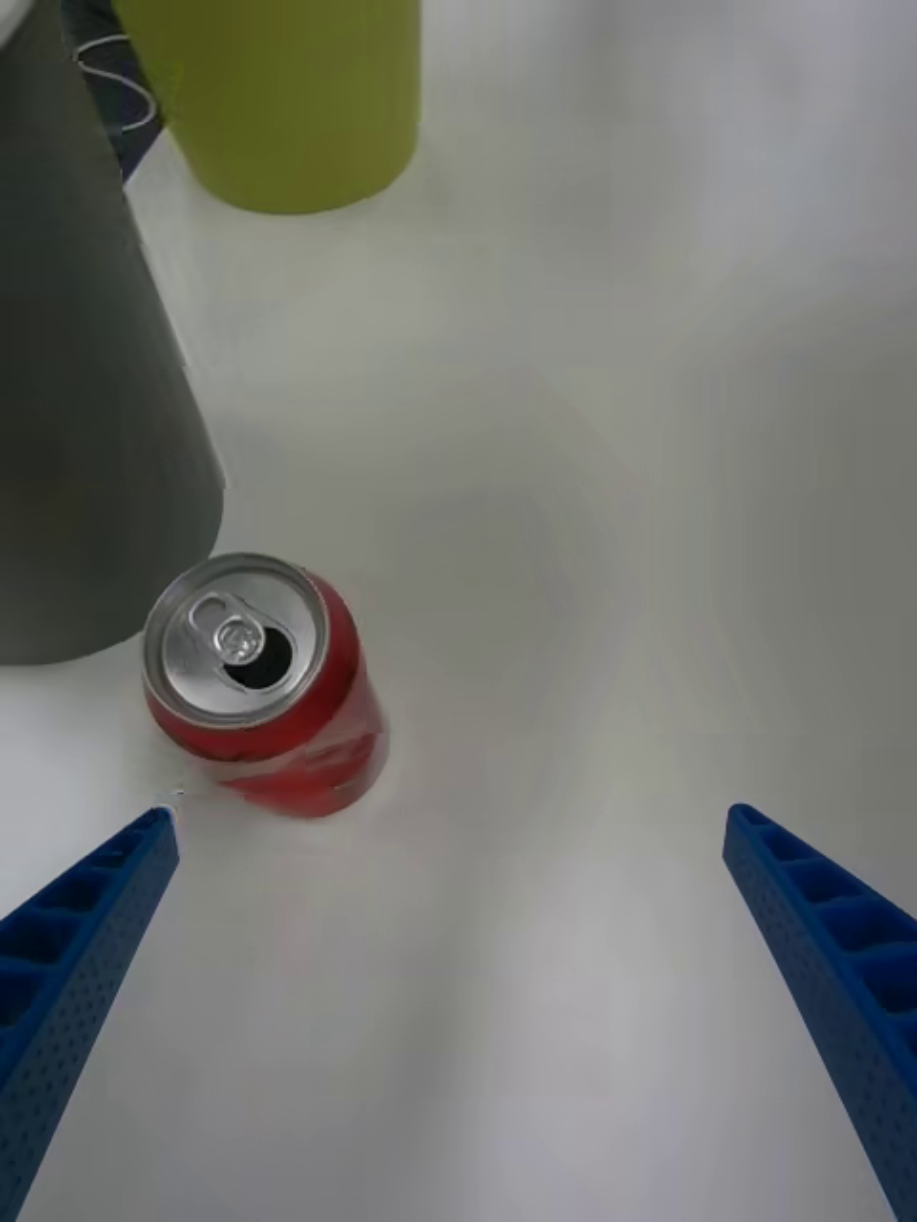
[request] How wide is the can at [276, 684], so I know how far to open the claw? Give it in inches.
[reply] Approximately 2.4 inches.
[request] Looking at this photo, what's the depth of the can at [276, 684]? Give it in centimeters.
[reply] It's roughly 21.1 centimeters from the lens.
